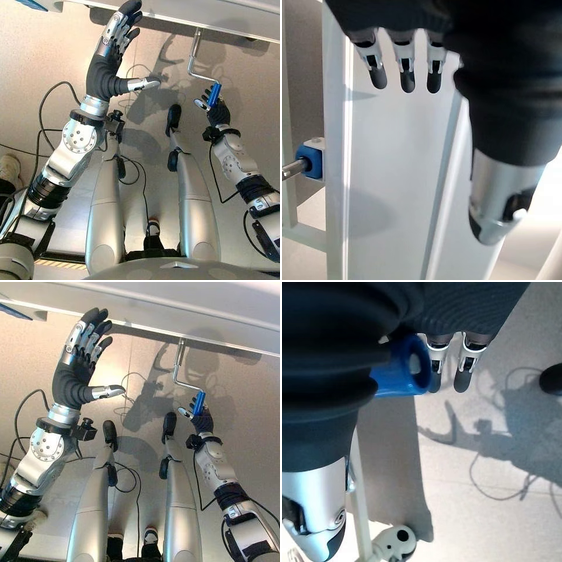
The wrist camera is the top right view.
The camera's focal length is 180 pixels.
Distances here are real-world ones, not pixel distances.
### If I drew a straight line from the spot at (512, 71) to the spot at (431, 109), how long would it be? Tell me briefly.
Estimated: 0.144 m.

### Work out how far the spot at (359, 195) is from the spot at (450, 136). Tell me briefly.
About 0.161 m apart.

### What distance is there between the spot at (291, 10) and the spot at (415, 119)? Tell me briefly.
Close to 0.547 m.

